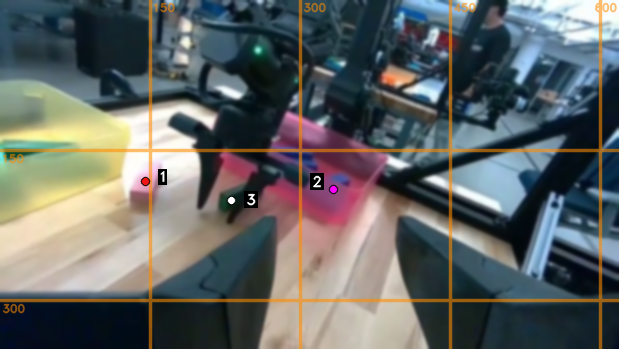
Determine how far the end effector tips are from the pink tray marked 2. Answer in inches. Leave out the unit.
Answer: 12.5
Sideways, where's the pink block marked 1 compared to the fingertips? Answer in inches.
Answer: left: 8.6
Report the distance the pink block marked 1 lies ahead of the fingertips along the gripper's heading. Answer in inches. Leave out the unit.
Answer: 10.6
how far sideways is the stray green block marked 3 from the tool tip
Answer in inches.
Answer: left: 4.6
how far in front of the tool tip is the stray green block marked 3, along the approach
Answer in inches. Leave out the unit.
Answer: 10.7
